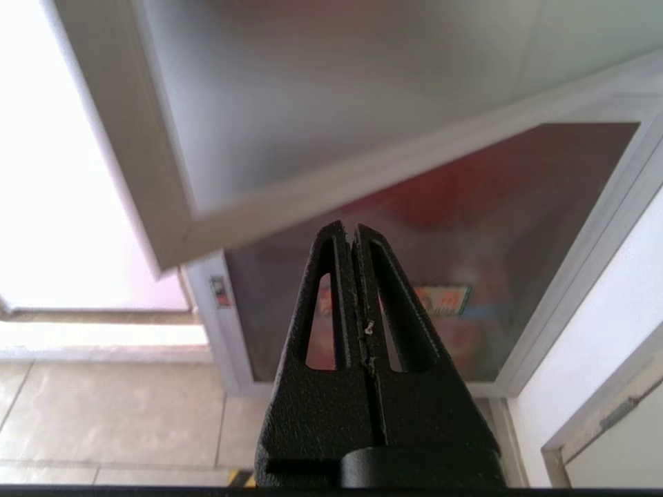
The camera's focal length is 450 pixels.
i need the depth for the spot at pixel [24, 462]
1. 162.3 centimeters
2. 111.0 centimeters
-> 2
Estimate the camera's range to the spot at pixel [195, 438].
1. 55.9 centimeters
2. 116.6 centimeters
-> 2
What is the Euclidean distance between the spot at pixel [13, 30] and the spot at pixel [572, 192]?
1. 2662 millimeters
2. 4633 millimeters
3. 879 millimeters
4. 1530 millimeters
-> 3
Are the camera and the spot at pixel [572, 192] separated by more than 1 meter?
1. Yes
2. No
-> 2
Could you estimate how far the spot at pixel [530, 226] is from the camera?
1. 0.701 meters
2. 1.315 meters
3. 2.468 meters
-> 1
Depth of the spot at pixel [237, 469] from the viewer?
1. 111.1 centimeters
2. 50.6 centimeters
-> 1
